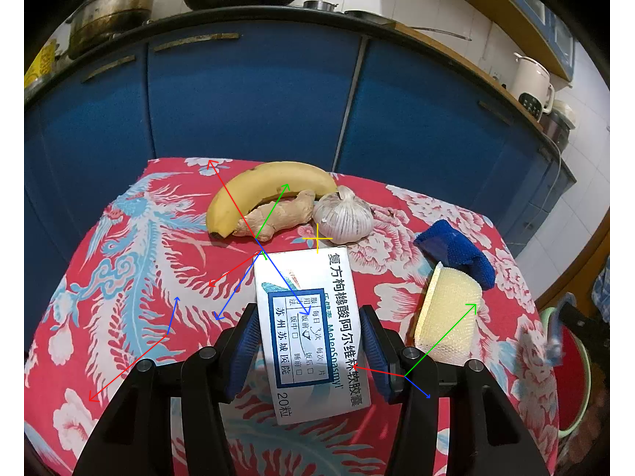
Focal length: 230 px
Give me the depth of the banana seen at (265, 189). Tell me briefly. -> 20.8 cm from the camera.
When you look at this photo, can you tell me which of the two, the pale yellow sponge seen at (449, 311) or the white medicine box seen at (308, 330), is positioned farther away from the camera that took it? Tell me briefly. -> That would be the pale yellow sponge.
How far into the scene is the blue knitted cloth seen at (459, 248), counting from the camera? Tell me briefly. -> 17.1 cm, roughly.
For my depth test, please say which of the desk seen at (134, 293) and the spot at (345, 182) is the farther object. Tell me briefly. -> Looks like the spot at (345, 182).
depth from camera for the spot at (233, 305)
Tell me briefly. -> I'd estimate 14.6 cm.
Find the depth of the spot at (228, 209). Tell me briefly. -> Approximately 17.3 cm.
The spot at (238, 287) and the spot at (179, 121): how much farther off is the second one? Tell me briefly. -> Just about 15.8 cm.
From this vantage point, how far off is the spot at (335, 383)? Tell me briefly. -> The spot at (335, 383) sits about 9.7 cm away.
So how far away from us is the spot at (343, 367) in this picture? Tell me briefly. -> It's 10.0 cm away.
